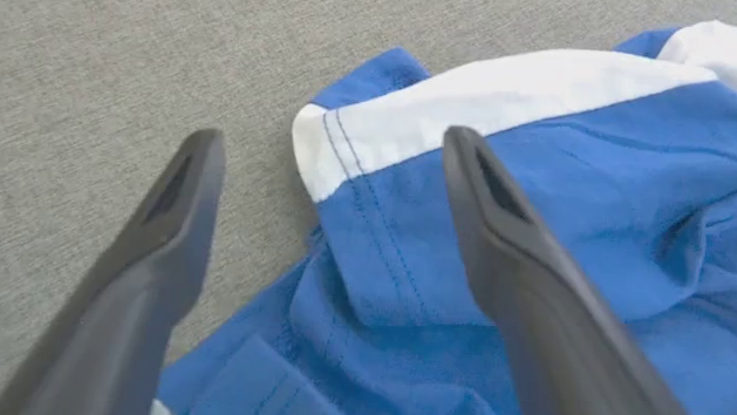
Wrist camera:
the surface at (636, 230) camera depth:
0.182 m
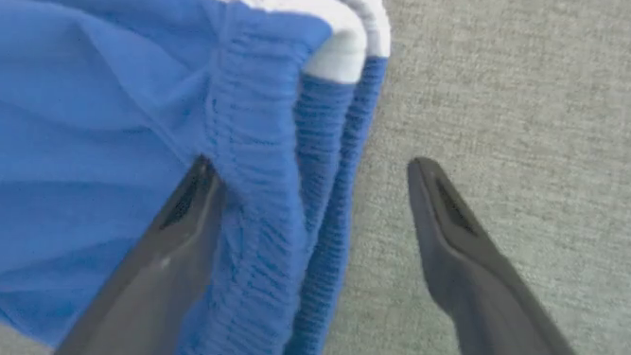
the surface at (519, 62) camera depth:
0.123 m
